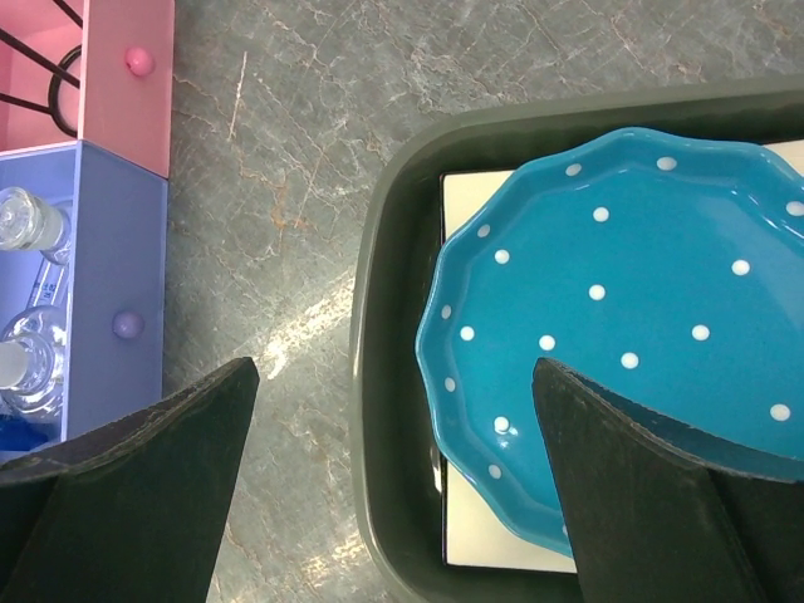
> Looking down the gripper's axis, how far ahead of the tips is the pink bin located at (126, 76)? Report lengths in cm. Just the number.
25.8
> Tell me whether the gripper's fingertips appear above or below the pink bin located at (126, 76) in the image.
Below.
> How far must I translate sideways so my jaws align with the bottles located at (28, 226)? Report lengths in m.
left 0.214
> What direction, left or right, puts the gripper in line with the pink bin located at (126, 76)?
left
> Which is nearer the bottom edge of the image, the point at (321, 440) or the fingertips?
The point at (321, 440).
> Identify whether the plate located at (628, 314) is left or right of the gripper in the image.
right
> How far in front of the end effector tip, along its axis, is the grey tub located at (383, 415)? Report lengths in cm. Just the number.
4.6
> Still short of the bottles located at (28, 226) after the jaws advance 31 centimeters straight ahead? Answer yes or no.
No.
